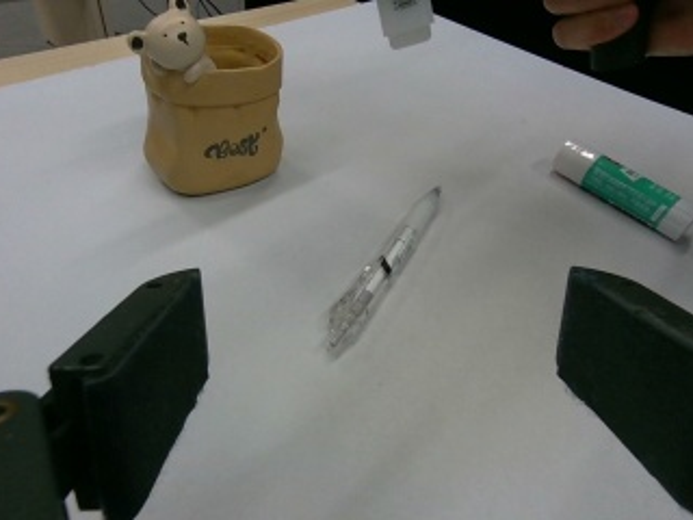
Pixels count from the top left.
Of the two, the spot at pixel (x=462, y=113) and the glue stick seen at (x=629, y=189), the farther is the spot at pixel (x=462, y=113).
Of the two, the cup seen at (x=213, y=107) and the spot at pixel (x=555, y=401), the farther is the cup seen at (x=213, y=107).
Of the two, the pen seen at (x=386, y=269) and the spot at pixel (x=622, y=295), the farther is the pen seen at (x=386, y=269).
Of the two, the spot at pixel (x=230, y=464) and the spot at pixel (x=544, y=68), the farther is the spot at pixel (x=544, y=68).
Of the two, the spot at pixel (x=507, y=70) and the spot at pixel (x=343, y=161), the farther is the spot at pixel (x=507, y=70).
